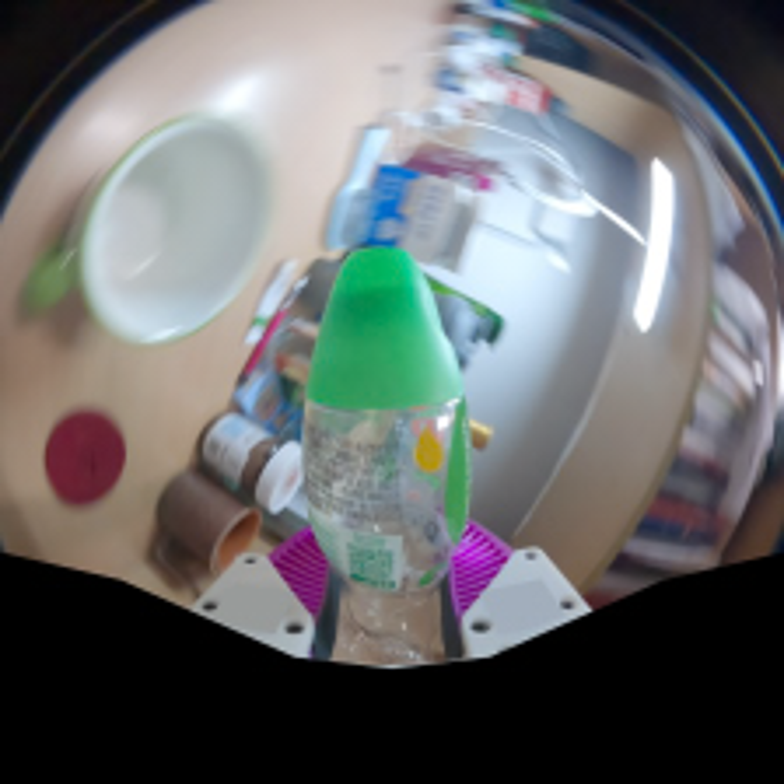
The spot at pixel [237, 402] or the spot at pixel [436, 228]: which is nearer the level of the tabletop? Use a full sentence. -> The one that's lower is the spot at pixel [237, 402].
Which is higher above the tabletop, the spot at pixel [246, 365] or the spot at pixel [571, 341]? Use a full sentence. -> Of the spot at pixel [246, 365] and the spot at pixel [571, 341], the spot at pixel [571, 341] is higher.
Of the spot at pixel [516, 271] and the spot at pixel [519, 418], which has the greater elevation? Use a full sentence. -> The one that's higher is the spot at pixel [519, 418].
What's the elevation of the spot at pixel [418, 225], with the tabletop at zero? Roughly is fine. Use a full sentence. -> The spot at pixel [418, 225] is 9 cm above the tabletop.
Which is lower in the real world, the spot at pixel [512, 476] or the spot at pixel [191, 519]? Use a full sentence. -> Of the spot at pixel [512, 476] and the spot at pixel [191, 519], the spot at pixel [191, 519] is lower.
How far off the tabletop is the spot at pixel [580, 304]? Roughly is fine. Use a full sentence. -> Measured up from the tabletop, the spot at pixel [580, 304] is at 40 cm.
